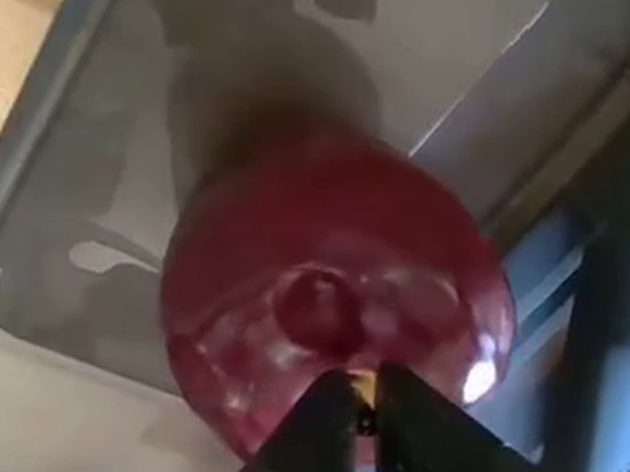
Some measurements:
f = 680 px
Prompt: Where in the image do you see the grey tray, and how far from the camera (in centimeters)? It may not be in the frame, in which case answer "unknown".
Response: (65,175), 18.3 centimetres

